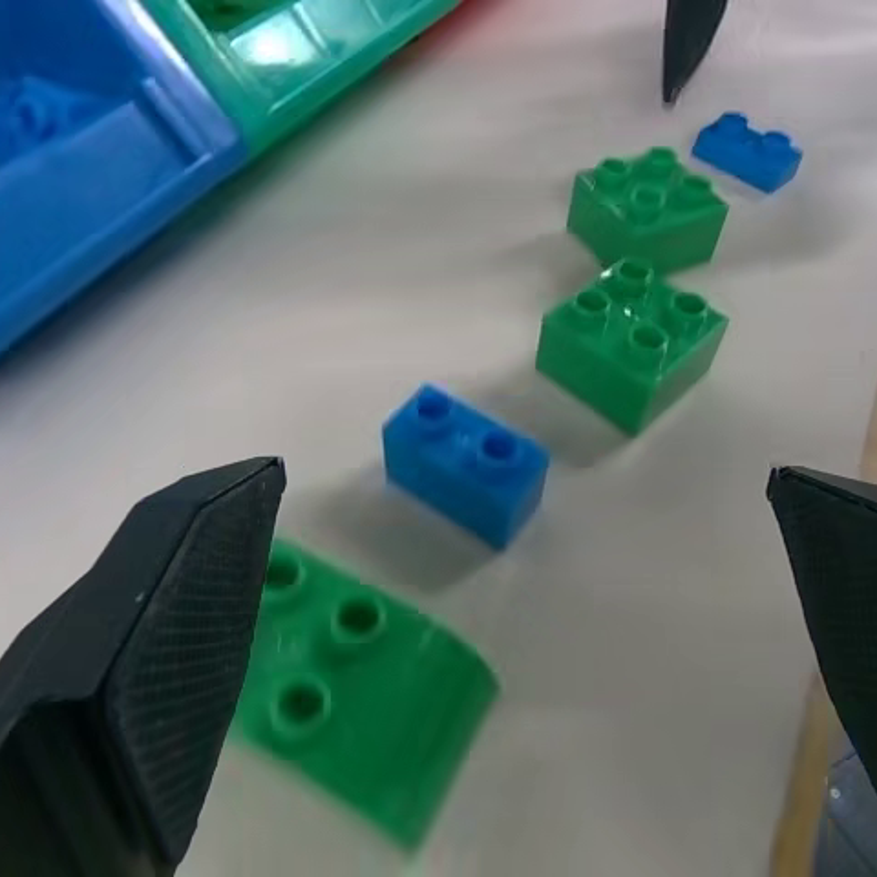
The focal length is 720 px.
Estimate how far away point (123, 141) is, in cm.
17.4
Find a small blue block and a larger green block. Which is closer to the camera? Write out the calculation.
Small blue block: at (454, 457), depth ≈ 14.7 cm
Larger green block: at (642, 209), depth ≈ 19.7 cm
Depths: 14.7 < 19.7
Answer: small blue block
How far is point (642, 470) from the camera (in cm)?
16.6
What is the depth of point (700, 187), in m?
0.21
